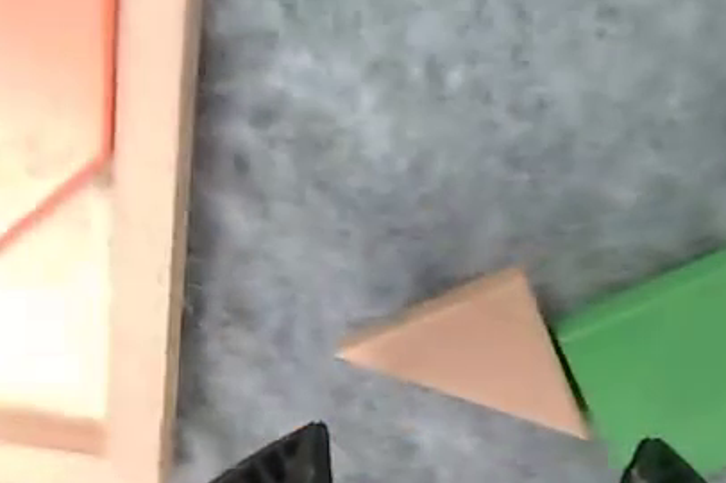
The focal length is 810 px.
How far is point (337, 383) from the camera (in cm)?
14.9
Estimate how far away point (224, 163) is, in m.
0.132
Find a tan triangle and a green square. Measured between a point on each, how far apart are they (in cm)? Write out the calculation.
Tan triangle: at (480, 353), depth ≈ 13.7 cm
Green square: at (692, 360), depth ≈ 13.7 cm
Offset across the image ≈ 3.6 cm
Depth offset = 13.7 − 13.7 = 0.0 cm
Distance = √(offset across the image² + depth offset²) = √(3.6² + 0.0²) = 3.6 cm
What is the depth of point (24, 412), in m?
0.148
